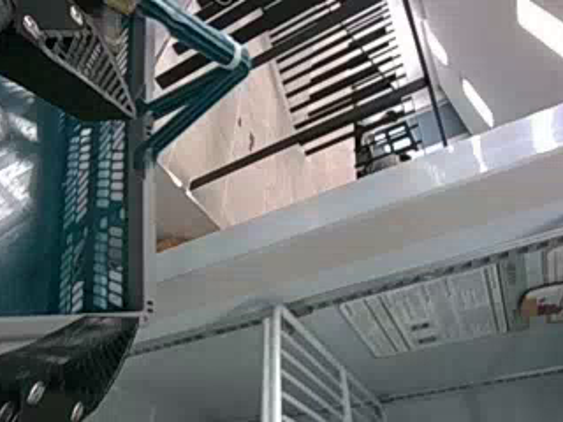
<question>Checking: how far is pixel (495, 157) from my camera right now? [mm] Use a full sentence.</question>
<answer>The depth of pixel (495, 157) is 257 mm.</answer>
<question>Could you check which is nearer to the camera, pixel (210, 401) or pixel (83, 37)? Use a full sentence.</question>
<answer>Comparing how far pixel (210, 401) and pixel (83, 37) are from the camera, the nearer is pixel (83, 37).</answer>
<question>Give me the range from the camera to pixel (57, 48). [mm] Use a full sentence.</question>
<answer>The picture puts pixel (57, 48) at a depth of 127 mm.</answer>
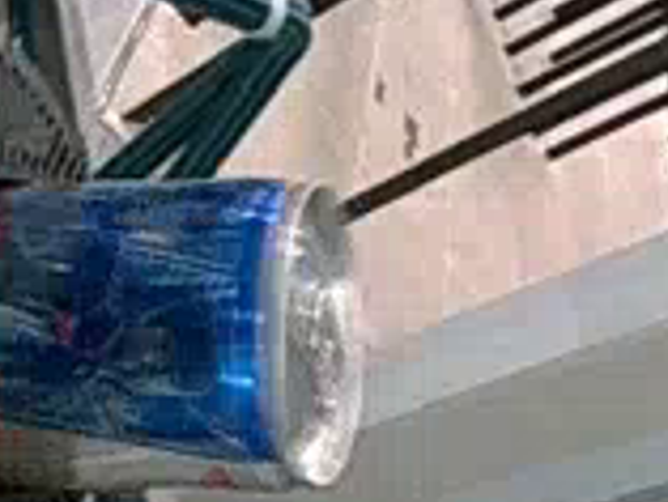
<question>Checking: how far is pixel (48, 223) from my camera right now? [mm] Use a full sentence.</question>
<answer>The depth of pixel (48, 223) is 154 mm.</answer>
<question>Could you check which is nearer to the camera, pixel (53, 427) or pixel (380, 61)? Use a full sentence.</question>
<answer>Comparing how far pixel (53, 427) and pixel (380, 61) are from the camera, the nearer is pixel (53, 427).</answer>
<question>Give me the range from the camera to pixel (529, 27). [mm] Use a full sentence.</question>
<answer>The picture puts pixel (529, 27) at a depth of 3264 mm.</answer>
